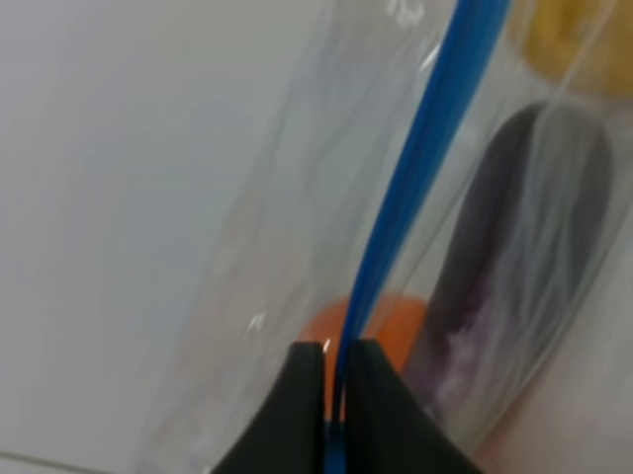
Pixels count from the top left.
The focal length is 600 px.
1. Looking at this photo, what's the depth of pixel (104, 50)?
37.7 cm
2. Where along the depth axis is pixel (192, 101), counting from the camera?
37.5 cm
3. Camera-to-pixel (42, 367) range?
37.4 cm
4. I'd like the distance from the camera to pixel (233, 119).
37.6 cm
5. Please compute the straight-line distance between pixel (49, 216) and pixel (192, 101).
11.5 cm
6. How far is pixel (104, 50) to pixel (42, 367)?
20.1 cm
